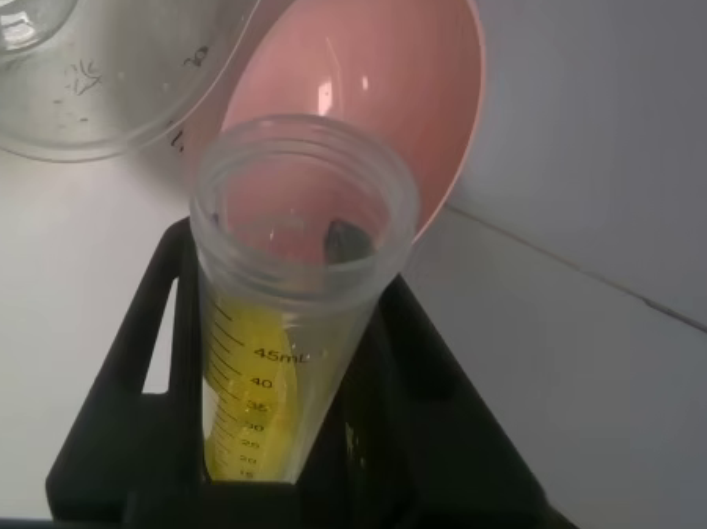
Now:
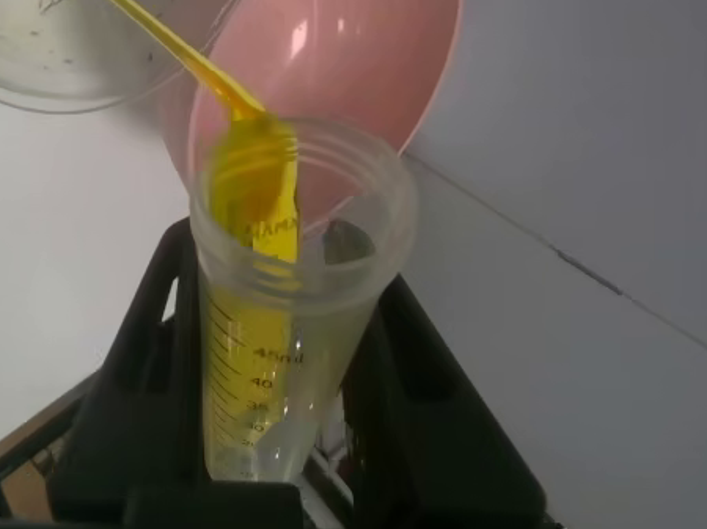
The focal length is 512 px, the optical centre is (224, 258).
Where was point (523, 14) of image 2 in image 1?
[554, 58]
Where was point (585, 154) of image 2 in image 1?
[647, 191]
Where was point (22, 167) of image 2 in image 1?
[63, 239]
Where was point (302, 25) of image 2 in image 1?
[326, 88]
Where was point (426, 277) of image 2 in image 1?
[492, 339]
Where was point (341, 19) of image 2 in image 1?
[365, 77]
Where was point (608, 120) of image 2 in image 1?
[667, 152]
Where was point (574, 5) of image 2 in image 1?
[605, 41]
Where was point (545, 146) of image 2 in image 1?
[601, 188]
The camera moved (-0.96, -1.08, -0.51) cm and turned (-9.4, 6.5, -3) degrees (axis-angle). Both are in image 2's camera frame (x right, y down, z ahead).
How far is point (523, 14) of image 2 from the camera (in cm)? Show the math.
Match in image 1: (554, 58)
Lens distortion: small
Without the rotation = (554, 58) rotated by (9.4, -6.5, 3) degrees = (510, -12)
Disparity in y = -12 − 14 = -26 px
Pixels from centre = -12 − 258 = -270 px
Depth = (focal length × move down − pixels from centre × move ahead) ÷ disparity = (512 × (-1.08) − (-270) × (-0.51)) ÷ (-26) = (-552.96 − 137.7) ÷ (-26) = -690.66 ÷ (-26) = 26.6 cm
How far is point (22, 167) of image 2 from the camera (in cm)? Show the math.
Match in image 1: (63, 239)
Lens distortion: small
Without the rotation = (63, 239) rotated by (9.4, -6.5, 3) degrees = (-4, 140)
Disparity in y = 140 − 167 = -27 px
Pixels from centre = 140 − 258 = -118 px
Depth = (focal length × move down − pixels from centre × move ahead) ÷ disparity = (512 × (-1.08) − (-118) × (-0.51)) ÷ (-27) = (-552.96 − 60.18) ÷ (-27) = -613.14 ÷ (-27) = 22.7 cm
